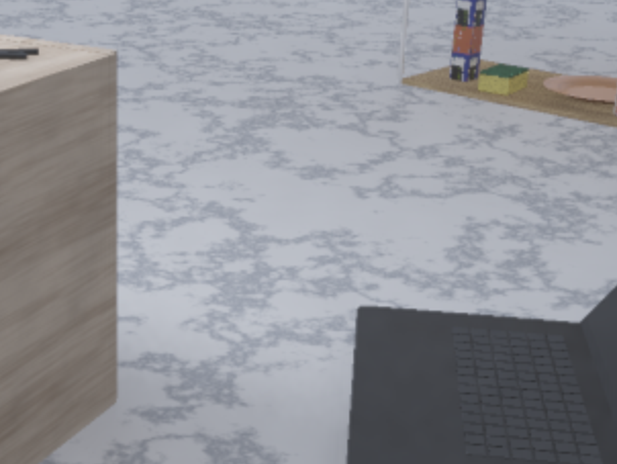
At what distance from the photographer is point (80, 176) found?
978mm

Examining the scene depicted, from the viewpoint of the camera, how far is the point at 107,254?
1041 millimetres

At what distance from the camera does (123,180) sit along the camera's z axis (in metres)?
1.73

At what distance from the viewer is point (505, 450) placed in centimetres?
104.4

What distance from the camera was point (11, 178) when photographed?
888mm

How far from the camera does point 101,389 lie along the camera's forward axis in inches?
42.23

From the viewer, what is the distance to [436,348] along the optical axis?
48.48 inches
